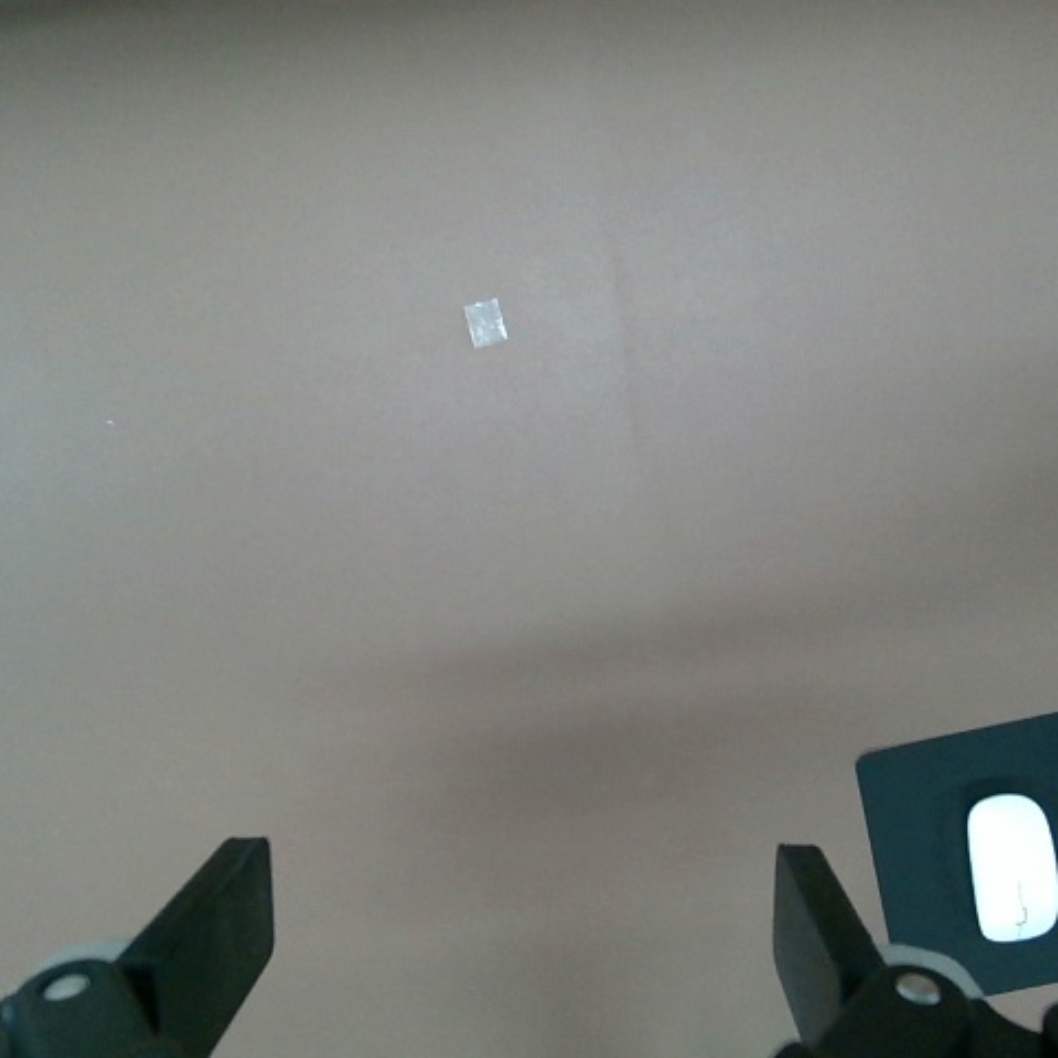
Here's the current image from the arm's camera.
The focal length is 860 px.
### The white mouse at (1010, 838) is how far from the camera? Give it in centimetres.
61.7

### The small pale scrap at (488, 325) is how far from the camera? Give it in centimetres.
59.6

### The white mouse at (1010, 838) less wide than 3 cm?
Nope

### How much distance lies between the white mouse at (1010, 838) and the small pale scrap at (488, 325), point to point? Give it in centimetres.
52.7

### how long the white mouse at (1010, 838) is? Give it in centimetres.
11.3

